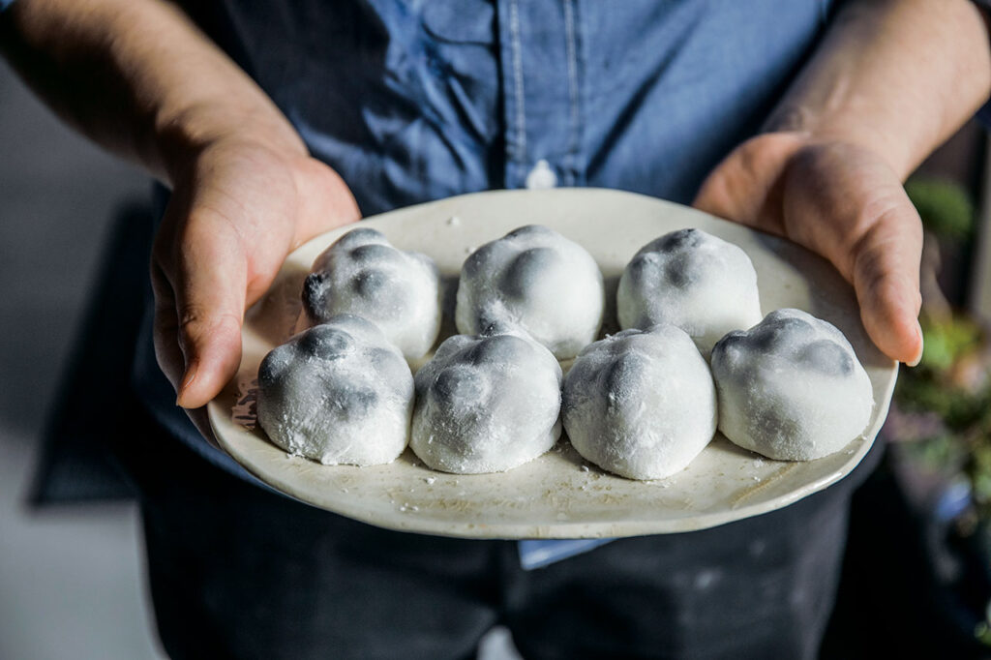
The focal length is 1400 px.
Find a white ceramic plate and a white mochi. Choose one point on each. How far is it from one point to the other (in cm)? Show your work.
White ceramic plate: pixel (555, 470), depth ~ 56.2 cm
White mochi: pixel (790, 386), depth ~ 56.1 cm
Gap across the image ~ 10.0 cm
Depth gap = 56.2 - 56.1 = 0.1 cm
Total distance = sqrt(gap across the image**2 + depth gap**2) = sqrt(10.0**2 + 0.1**2) = 10.0 cm
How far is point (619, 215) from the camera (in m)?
0.69
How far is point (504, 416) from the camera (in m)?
0.56
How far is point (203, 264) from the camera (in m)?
0.60
